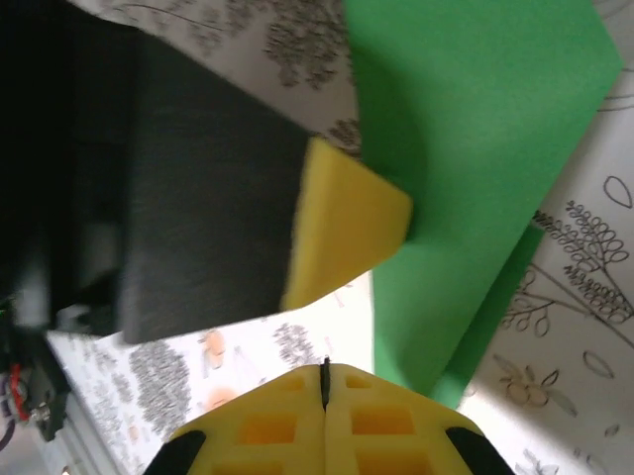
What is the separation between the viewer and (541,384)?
9.0 cm

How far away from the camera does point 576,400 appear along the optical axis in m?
0.086

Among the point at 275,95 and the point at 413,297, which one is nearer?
the point at 413,297

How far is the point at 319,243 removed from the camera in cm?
7.6

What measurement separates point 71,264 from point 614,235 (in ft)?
0.369

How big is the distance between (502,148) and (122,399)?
0.811 ft

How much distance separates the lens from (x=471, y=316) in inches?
3.79

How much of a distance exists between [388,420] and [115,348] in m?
0.210

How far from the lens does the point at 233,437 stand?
0.063 meters

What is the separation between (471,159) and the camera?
0.090 metres

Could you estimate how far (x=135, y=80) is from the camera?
0.063 meters

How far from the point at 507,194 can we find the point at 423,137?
0.025 metres

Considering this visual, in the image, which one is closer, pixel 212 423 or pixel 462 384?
pixel 212 423

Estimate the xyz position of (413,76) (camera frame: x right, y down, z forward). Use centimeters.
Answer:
(2.4, -4.0, 9.7)

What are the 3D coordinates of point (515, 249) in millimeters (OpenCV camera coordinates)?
(45, 3, 89)

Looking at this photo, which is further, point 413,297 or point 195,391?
point 195,391

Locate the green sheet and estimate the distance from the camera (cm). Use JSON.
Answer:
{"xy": [476, 119], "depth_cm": 8.9}

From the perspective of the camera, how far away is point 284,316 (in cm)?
13.8
